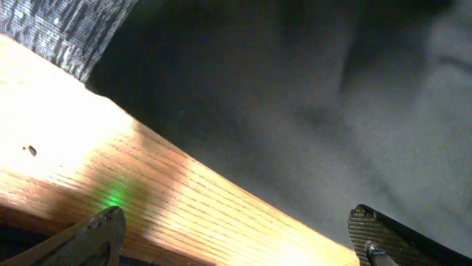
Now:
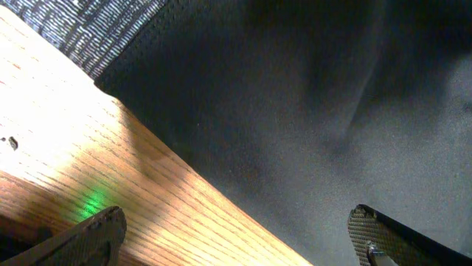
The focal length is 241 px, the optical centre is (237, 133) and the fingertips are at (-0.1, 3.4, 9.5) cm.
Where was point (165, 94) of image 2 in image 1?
[149, 89]
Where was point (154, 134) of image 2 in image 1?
[147, 126]
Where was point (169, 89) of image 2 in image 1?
[151, 83]
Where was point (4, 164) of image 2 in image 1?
[28, 170]
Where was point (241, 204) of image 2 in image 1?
[238, 182]
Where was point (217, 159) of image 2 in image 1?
[207, 142]
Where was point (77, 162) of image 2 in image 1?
[87, 160]
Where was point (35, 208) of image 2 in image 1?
[60, 206]
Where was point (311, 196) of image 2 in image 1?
[304, 168]
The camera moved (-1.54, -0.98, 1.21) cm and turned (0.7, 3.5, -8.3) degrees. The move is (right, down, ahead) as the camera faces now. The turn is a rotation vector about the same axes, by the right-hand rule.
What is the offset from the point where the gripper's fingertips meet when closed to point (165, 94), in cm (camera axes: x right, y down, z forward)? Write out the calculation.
In image 1: (149, 89)
Lens distortion: small
With the camera's turn undone = (149, 89) rotated by (-0.7, -3.5, 8.3) degrees = (140, 77)
Parallax in x = 140 − 165 = -25 px
Pixels from centre = 140 − 237 = -97 px
Depth = (focal length × move right − pixels from centre × move ahead) / parallax = (241 × (-1.54) − (-97) × 1.21) / (-25) = (-371.14 − (-117.37)) / (-25) = -253.77 / (-25) = 10.2 cm
Right of the camera = (x − centre x) × depth / focal length = (165 − 237) × 10.2 / 241 = -3.0 cm
Down from the camera = (y − centre y) × depth / focal length = (94 − 133) × 10.2 / 241 = -1.7 cm
From the fingertips = (right, down, depth) − fingertips = (-3.0, -1.7, 10.2) − (-0.1, 3.4, 9.5) = (-2.9, -5.1, 0.7) cm
Is that point where the fingertips would close? no
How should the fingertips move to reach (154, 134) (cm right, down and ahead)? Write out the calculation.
In image 1: (147, 126)
Lens distortion: small
With the camera's turn undone = (147, 126) rotated by (-0.7, -3.5, 8.3) degrees = (132, 114)
Parallax in x = 132 − 154 = -22 px
Pixels from centre = 132 − 237 = -105 px
Depth = (focal length × move right − pixels from centre × move ahead) / parallax = (241 × (-1.54) − (-105) × 1.21) / (-22) = (-371.14 − (-127.05)) / (-22) = -244.09 / (-22) = 11.1 cm
Right of the camera = (x − centre x) × depth / focal length = (154 − 237) × 11.1 / 241 = -3.8 cm
Down from the camera = (y − centre y) × depth / focal length = (134 − 133) × 11.1 / 241 = 0.0 cm
From the fingertips = (right, down, depth) − fingertips = (-3.8, 0.0, 11.1) − (-0.1, 3.4, 9.5) = (-3.7, -3.4, 1.6) cm
Is that point where the fingertips would close? no
